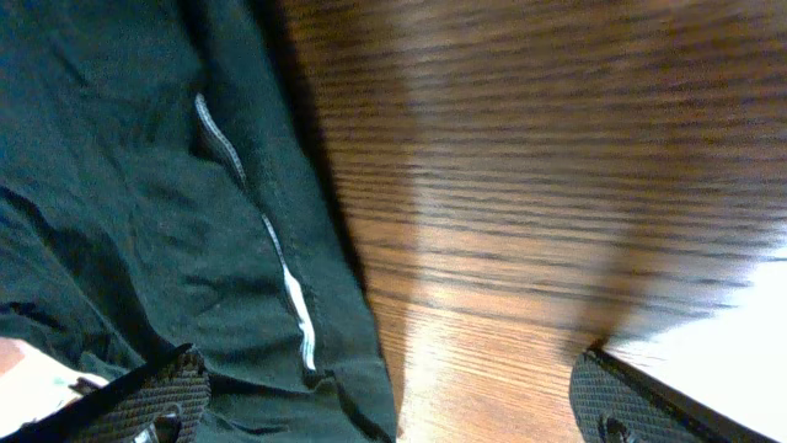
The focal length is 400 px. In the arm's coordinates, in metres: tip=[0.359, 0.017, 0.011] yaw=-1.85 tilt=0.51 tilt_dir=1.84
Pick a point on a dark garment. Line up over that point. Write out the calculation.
Dark garment: pixel (135, 195)
Going straight down, the gripper lands at: (424, 300)
Gap right in the picture ≈ -0.101 m
Gap up in the picture ≈ 0.008 m
Picture right, in the arm's axes = (cos(yaw), sin(yaw)) = (cos(-1.85), sin(-1.85)) = (-0.276, -0.961)
Picture up, in the arm's axes = (-sin(yaw), cos(yaw)) = (0.961, -0.276)
Move = gap right × picture right + gap up × picture up = -0.101 × (-0.276, -0.961) + 0.008 × (0.961, -0.276) = (0.036, 0.095) m
New position = tip + move = (0.359, 0.017) + (0.036, 0.095) = (0.395, 0.112) m
Length of the move = √(0.036² + 0.095²) = 0.102 m
Already lined up (within 0.02 m)? 0.102 ≥ 0.02, so no
